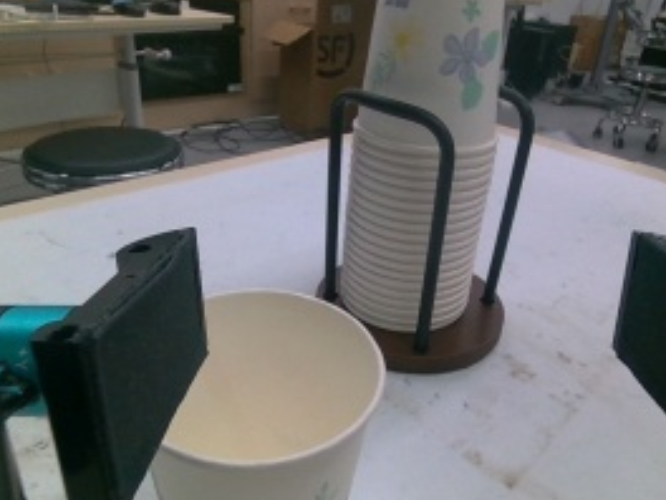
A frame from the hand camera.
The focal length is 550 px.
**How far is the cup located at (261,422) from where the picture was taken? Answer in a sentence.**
It's about 182 mm away.

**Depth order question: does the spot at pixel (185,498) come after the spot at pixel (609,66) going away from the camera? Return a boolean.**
false

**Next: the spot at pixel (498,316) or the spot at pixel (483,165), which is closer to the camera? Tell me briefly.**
The spot at pixel (483,165), by the look of it.

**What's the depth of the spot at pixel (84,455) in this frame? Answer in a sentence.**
It's roughly 69 mm from the lens.

